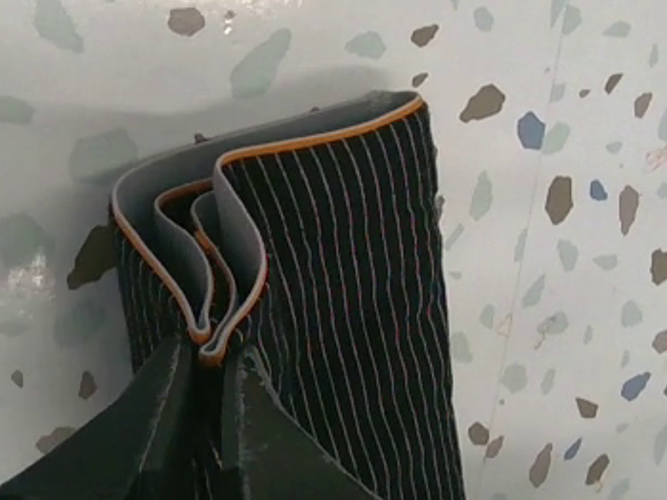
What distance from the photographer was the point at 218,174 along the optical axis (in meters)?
0.18

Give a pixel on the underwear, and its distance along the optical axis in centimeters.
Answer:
(344, 270), 22.2 centimeters

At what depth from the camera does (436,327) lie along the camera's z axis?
26.2cm

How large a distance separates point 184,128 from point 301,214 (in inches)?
1.58

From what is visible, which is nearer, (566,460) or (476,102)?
(476,102)

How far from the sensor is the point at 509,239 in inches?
11.17

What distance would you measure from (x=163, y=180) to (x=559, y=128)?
157 mm

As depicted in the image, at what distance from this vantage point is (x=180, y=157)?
20.0 cm

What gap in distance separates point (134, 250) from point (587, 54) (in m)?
0.19

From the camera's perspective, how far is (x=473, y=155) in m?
0.26

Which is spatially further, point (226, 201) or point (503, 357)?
point (503, 357)

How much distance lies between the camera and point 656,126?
1.019ft

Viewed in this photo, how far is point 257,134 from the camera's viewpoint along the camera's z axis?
0.21 m

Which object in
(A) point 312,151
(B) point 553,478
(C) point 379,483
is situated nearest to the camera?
(C) point 379,483

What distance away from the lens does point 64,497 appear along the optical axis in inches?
3.00

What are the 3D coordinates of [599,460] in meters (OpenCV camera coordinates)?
(0.120, 0.096, 0.356)

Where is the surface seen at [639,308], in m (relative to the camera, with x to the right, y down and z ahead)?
(0.131, 0.025, 0.338)

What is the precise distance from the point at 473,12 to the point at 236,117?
90mm
